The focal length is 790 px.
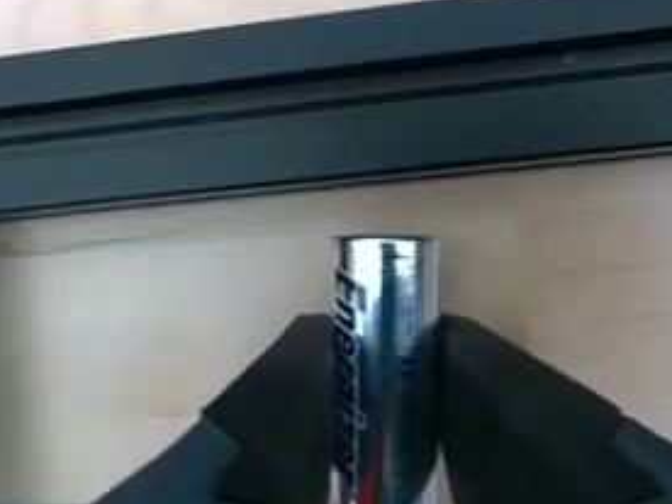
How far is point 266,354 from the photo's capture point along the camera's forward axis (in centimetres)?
9.2

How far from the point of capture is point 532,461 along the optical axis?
2.80 inches

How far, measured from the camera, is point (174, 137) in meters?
0.09

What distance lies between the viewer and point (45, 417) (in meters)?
0.10

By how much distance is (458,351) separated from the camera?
0.301 feet

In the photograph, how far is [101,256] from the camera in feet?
0.32

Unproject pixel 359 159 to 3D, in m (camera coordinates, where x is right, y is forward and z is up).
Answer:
(0.002, 0.087, 0.010)

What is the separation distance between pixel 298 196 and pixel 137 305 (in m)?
0.02

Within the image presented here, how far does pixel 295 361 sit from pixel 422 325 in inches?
0.59

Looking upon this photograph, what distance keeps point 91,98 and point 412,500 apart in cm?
5.8

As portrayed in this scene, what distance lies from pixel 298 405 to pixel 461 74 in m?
0.04

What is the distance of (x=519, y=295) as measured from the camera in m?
0.09

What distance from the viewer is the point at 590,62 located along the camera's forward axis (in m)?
0.08

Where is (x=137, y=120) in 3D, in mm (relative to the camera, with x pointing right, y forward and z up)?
(-23, 91, 15)

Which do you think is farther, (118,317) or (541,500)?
(118,317)

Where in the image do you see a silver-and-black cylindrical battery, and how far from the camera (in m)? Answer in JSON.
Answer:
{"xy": [383, 410], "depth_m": 0.090}

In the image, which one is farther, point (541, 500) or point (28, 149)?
point (28, 149)

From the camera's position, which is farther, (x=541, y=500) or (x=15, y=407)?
(x=15, y=407)
